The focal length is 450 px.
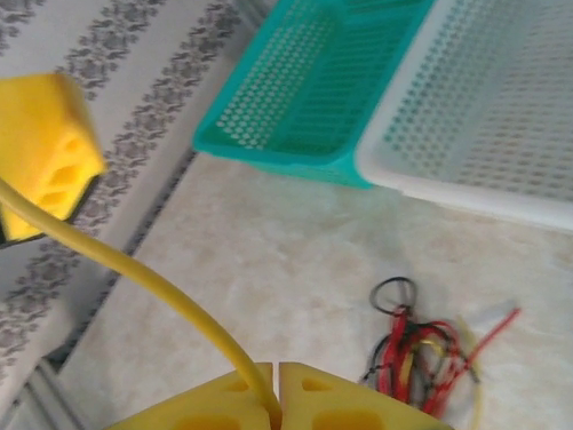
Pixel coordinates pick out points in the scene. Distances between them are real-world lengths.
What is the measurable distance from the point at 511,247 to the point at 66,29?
65.8 cm

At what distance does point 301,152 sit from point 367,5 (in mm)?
249

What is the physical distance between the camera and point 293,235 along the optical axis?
542 mm

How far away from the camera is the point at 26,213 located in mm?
70

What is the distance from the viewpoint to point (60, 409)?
620 millimetres

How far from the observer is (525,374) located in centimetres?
33.9

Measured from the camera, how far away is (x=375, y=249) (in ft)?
1.534

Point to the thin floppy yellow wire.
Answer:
[73, 240]

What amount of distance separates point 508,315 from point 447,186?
0.122 meters

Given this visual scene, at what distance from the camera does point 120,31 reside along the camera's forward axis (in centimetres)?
71.0

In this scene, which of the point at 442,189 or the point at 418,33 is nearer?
the point at 442,189

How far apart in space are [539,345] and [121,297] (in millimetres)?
553

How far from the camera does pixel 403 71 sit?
42.3 cm

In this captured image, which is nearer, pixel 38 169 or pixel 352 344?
pixel 38 169

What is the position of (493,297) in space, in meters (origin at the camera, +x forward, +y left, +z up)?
(0.379, -0.172, -0.069)

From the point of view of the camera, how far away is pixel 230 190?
2.167 feet

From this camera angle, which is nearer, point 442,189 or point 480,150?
point 442,189

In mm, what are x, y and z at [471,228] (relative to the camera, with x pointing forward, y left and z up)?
(422, -171, -12)
